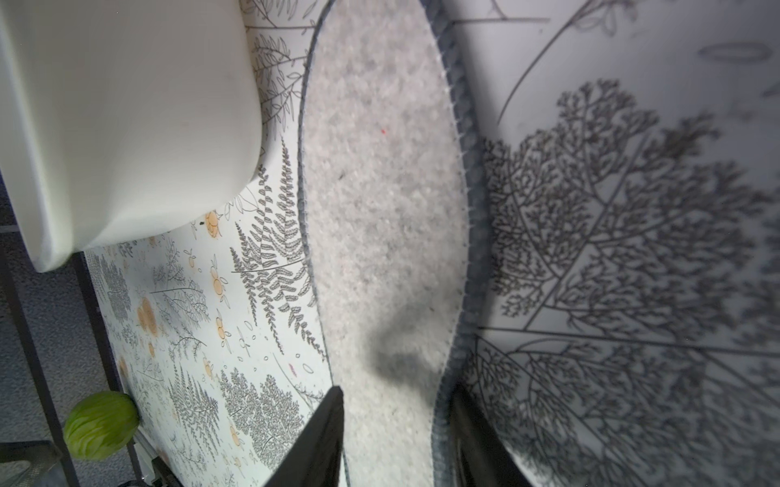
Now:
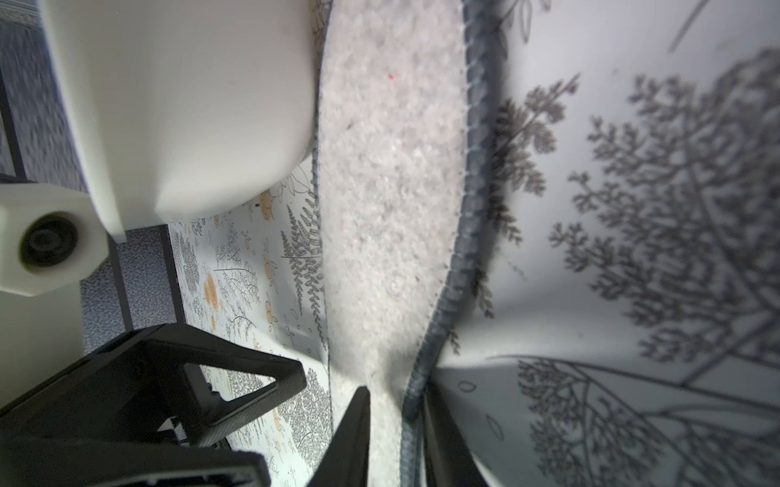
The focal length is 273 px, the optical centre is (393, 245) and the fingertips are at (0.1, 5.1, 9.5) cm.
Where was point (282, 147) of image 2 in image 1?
[232, 176]
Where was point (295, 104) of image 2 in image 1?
[244, 139]
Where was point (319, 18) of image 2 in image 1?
[259, 59]
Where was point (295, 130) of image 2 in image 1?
[244, 161]
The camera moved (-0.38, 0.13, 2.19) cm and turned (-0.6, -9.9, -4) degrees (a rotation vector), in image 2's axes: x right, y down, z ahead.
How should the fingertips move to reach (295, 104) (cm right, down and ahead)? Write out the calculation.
Same point in image 1: (244, 139)
Lens distortion: small
Without the rotation = (244, 139) rotated by (0.6, 9.9, 4) degrees = (307, 135)
Parallax in y = 135 - 104 = 31 px
Pixels from centre = 135 - 245 = -110 px
Depth = (focal length × move down - pixels from centre × move ahead) / parallax = (273 × 0.13 - (-110) × 2.19) / 31 = (35.49 - (-240.9)) / 31 = 276.39 / 31 = 8.9 cm
Right of the camera ≈ -3.2 cm
Down from the camera ≈ -4.3 cm
Offset = (right, down, depth) - fingertips = (-3.2, -4.3, 8.9) - (0.1, 5.1, 9.5) = (-3.3, -9.4, -0.6) cm
Between the fingers? no
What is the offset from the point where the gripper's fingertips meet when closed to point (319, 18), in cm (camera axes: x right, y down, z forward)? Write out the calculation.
Same point in image 1: (259, 59)
Lens distortion: small
Without the rotation = (259, 59) rotated by (0.6, 9.9, 4) degrees = (325, 60)
Parallax in y = 60 - 18 = 42 px
Pixels from centre = 60 - 245 = -185 px
Depth = (focal length × move down - pixels from centre × move ahead) / parallax = (273 × 0.13 - (-185) × 2.19) / 42 = (35.49 - (-405.15)) / 42 = 440.64 / 42 = 10.5 cm
Right of the camera ≈ -2.9 cm
Down from the camera ≈ -8.2 cm
Offset = (right, down, depth) - fingertips = (-2.9, -8.2, 10.5) - (0.1, 5.1, 9.5) = (-3.0, -13.3, 1.0) cm
Between the fingers? no
